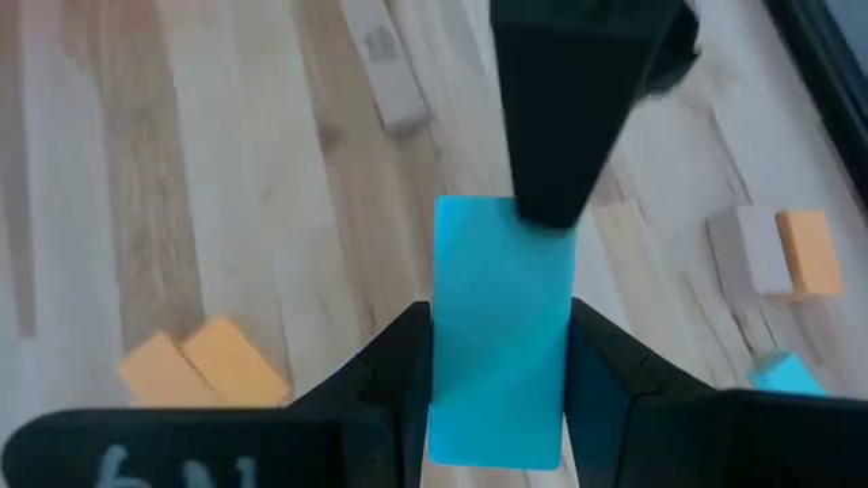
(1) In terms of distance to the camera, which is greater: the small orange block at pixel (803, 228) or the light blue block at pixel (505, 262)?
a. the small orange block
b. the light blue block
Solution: a
